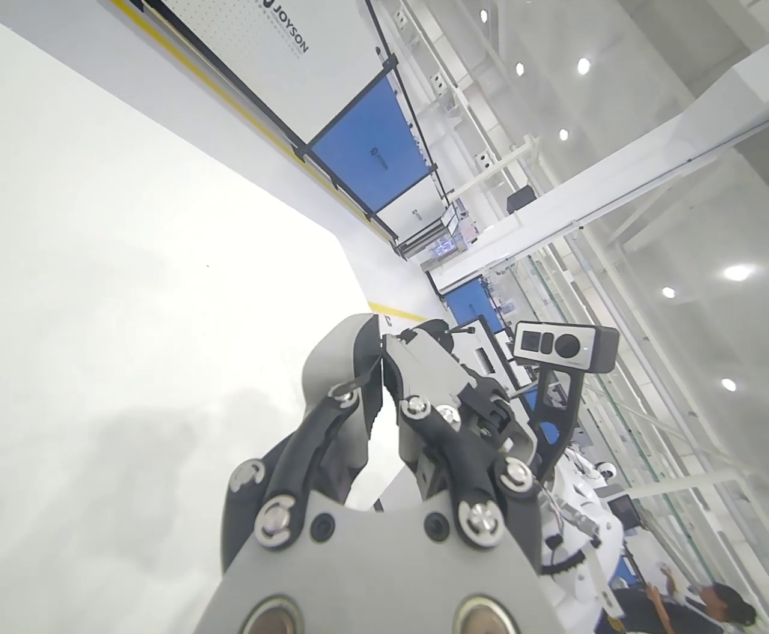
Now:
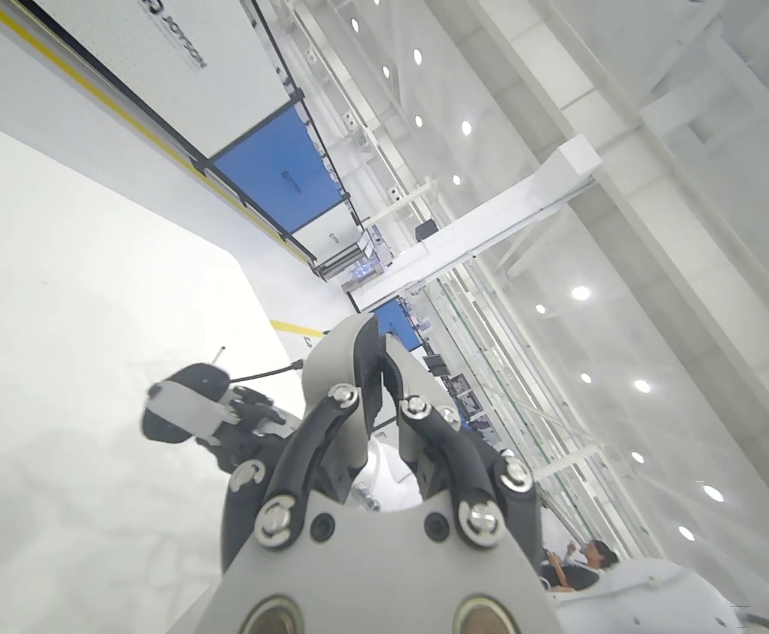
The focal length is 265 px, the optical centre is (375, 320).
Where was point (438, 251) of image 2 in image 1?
[534, 223]
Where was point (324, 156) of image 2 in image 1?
[412, 125]
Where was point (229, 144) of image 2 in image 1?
[325, 127]
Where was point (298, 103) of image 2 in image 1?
[390, 71]
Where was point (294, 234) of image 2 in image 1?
[379, 213]
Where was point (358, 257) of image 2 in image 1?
[440, 234]
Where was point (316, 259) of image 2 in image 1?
[397, 238]
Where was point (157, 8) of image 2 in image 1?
[270, 1]
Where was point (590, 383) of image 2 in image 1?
[734, 391]
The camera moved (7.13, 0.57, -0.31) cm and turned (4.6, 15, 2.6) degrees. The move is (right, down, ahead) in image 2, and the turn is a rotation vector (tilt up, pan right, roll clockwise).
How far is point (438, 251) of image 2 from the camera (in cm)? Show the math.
Same point in image 1: (534, 223)
Lens distortion: small
With the camera's turn undone = (534, 223) rotated by (-4.6, -15, -2.6) degrees = (445, 251)
Parallax in x = 445 - 438 = 7 px, too small to triangulate
Depth by eye ≈ 302.9 cm
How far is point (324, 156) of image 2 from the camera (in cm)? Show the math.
Same point in image 1: (412, 125)
Lens distortion: small
With the camera's turn undone = (412, 125) rotated by (-4.6, -15, -2.6) degrees = (334, 156)
Parallax in x = 334 - 324 = 10 px
Pixels from centre = 334 - 375 = -41 px
Depth = (focal length × move right - pixels from centre × move ahead) / parallax = (265 × 7.13 - (-41) × (-0.31)) / 10 = (1889.45 - 12.71) / 10 = 1876.74 / 10 = 187.7 cm
